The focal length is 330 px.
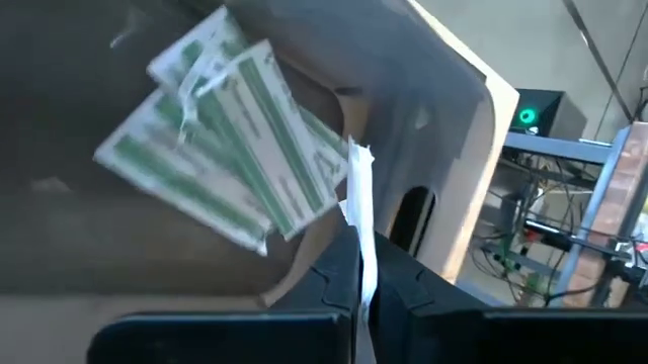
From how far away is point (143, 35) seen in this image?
0.387 ft

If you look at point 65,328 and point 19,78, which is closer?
point 19,78

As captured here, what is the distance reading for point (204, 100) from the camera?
0.421 feet

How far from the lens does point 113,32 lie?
113 mm

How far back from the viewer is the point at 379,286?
0.250 ft

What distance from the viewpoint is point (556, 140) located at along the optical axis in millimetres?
1029

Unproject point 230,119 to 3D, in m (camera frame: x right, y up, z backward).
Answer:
(-0.041, 0.026, -0.136)

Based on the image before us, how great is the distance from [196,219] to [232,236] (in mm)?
19

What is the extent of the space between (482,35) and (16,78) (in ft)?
5.694

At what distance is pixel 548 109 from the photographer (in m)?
1.345

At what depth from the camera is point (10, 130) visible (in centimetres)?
10.4

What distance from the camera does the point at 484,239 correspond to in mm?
1813

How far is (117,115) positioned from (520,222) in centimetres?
216.6

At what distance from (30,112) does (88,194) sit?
32 mm

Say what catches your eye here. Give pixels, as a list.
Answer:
- white strip (361, 202)

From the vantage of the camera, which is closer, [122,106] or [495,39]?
[122,106]

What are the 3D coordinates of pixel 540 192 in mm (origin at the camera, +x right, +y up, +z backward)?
(1279, -59, -2008)

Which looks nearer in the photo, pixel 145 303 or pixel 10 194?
pixel 10 194
